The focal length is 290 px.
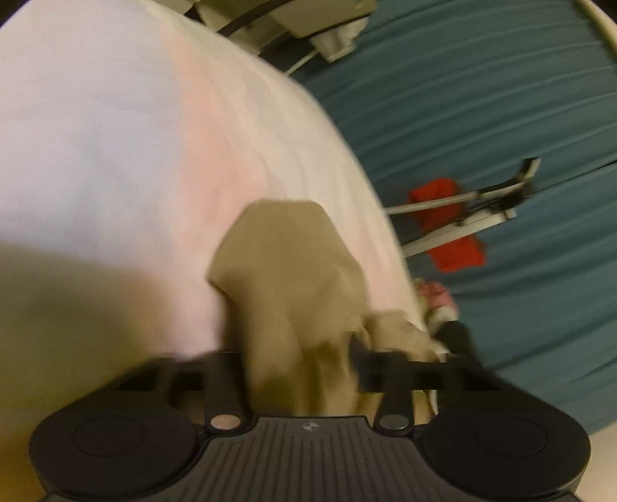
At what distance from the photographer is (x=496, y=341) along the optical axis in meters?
1.239

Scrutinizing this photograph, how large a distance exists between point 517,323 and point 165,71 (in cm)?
159.8

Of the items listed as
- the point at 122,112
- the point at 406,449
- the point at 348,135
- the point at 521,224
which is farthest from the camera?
the point at 348,135

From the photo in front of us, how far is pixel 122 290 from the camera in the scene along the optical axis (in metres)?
0.076

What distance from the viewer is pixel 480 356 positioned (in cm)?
128.3

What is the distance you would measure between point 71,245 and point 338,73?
1.646 meters

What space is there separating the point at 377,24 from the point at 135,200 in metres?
1.746

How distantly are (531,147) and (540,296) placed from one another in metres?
0.748

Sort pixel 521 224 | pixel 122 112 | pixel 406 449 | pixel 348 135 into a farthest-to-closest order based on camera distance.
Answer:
1. pixel 348 135
2. pixel 521 224
3. pixel 122 112
4. pixel 406 449

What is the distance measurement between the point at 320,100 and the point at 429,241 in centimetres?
105.4

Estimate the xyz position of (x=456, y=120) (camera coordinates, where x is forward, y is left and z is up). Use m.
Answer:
(1.172, -0.706, 0.708)

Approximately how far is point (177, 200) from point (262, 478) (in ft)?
0.303

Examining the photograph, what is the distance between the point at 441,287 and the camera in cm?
115.8

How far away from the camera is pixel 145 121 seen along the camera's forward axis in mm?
86

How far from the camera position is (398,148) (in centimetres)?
131.5

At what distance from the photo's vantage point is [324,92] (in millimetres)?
1384

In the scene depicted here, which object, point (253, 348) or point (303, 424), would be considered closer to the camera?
point (303, 424)

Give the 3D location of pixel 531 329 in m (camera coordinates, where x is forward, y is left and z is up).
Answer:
(1.151, -1.122, -0.333)

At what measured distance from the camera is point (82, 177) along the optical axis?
6.3cm

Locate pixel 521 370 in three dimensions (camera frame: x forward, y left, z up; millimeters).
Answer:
(1180, -1121, -570)

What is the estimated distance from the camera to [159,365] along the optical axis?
0.078 metres

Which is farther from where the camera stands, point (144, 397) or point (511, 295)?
point (511, 295)

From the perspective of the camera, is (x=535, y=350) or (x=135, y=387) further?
(x=535, y=350)
